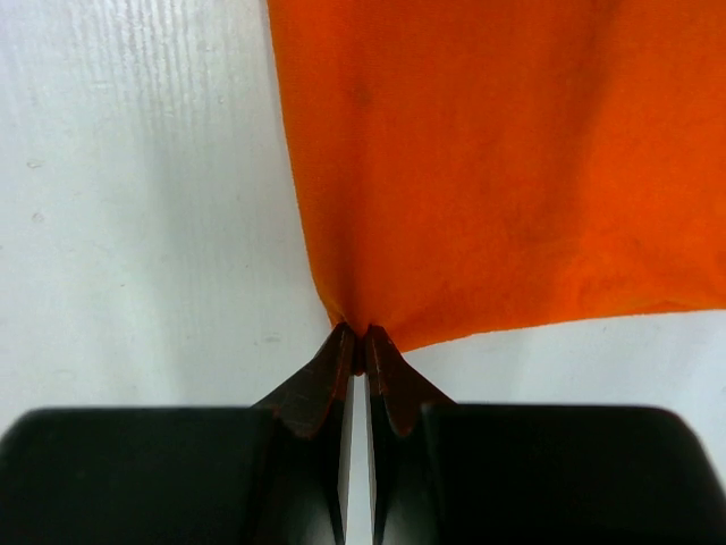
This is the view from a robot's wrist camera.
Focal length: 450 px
> The point at column 155, row 178 is how far from the camera in mm?
139mm.
> The point at column 609, row 330 is how far from the camera in mm?
187mm.
> The point at column 701, row 269 is how far from the camera in mm?
169mm.
> The point at column 481, row 378 is how far from the camera in mm?
189mm.
> The point at column 35, row 26 is how far from the camera in mm?
119mm.
> The point at column 19, row 120 is how far from the camera in mm?
128mm.
> Give the depth of the point at column 193, row 384 relative to the camera. Answer in mm.
173mm.
> Distance of the point at column 609, row 330 relative to the point at column 19, row 120 in mm?
223mm.
